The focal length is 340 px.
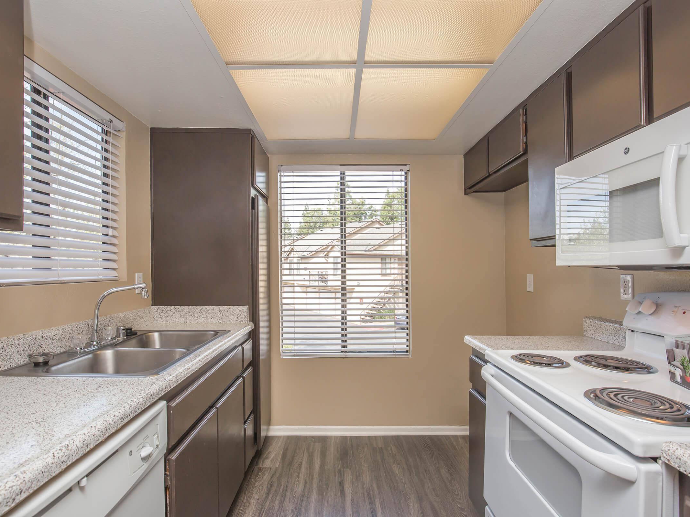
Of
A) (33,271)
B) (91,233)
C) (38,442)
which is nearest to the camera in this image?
(38,442)

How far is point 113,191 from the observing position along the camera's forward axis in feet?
6.27

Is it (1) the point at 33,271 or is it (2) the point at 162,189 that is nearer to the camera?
(1) the point at 33,271

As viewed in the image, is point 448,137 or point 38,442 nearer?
point 38,442

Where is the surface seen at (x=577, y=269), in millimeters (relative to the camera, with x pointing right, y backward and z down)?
(1312, -1898, 64)

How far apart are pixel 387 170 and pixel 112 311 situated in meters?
2.09

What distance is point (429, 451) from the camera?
96.0 inches

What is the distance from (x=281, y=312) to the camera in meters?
2.75

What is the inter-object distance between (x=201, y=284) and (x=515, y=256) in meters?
2.27

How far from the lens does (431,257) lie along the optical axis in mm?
2760

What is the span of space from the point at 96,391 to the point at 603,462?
53.3 inches

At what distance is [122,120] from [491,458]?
253 cm

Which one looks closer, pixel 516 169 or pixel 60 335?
pixel 60 335

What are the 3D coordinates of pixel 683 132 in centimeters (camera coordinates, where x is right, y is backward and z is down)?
(90, -89, -34)

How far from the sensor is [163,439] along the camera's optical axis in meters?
1.13

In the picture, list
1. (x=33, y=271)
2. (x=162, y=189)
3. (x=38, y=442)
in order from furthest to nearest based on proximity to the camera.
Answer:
(x=162, y=189)
(x=33, y=271)
(x=38, y=442)

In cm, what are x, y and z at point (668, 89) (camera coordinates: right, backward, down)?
(98, -102, -51)

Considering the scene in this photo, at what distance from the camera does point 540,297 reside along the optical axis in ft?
7.48

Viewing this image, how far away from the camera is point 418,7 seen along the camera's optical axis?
1.25 m

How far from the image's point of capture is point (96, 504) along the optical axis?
817 mm

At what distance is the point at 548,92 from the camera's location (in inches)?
63.1

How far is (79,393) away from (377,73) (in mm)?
1725

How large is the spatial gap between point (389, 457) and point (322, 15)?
257 cm
